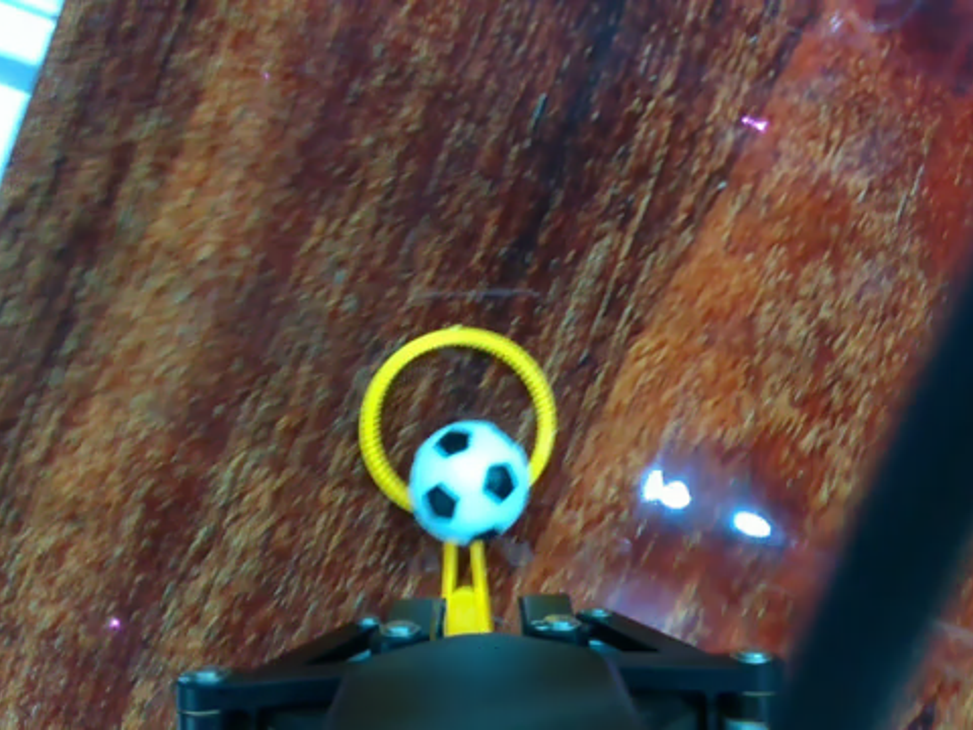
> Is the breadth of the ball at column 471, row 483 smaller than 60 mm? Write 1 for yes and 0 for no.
1
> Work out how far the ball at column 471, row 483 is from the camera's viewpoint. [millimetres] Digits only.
253
